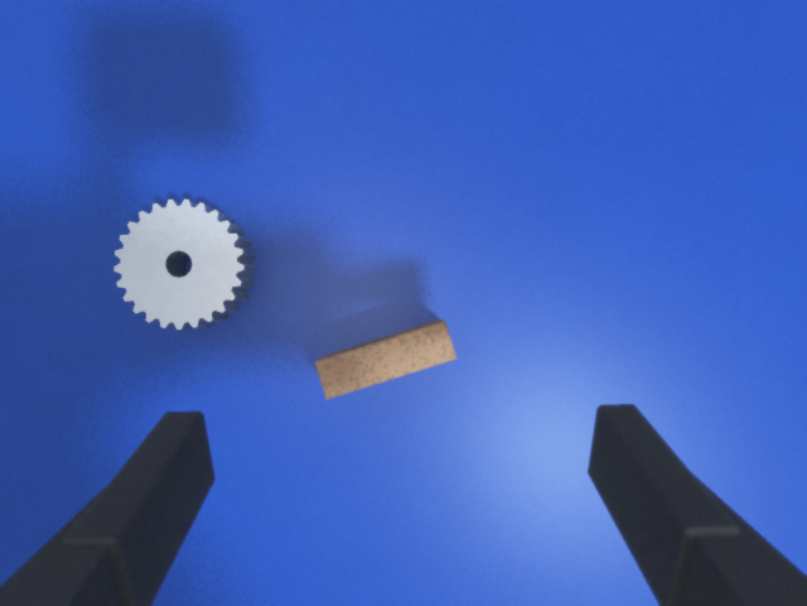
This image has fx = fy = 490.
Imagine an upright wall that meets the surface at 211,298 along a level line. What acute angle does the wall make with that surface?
about 90°
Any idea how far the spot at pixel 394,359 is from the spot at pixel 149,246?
about 11.3 cm
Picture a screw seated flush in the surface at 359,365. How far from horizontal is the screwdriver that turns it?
about 90°
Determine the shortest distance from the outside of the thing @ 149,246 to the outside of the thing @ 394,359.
about 4.4 cm
